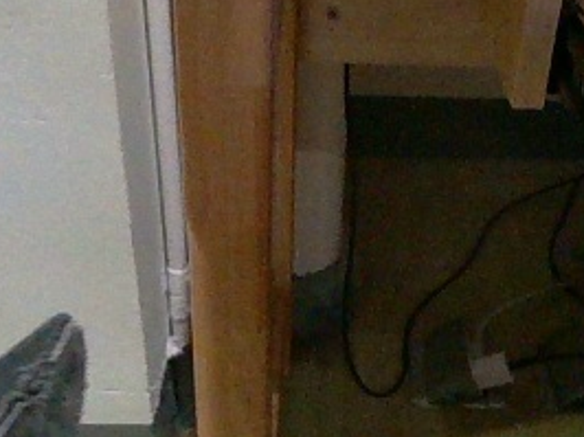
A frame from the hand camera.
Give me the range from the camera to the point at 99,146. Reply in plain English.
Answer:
The distance from the camera to the point at 99,146 is 703 mm.
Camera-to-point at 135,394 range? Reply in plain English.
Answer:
From where the picture was taken, the point at 135,394 is about 863 mm away.
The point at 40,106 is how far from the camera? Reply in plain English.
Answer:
The point at 40,106 appears at a camera distance of 680 mm.
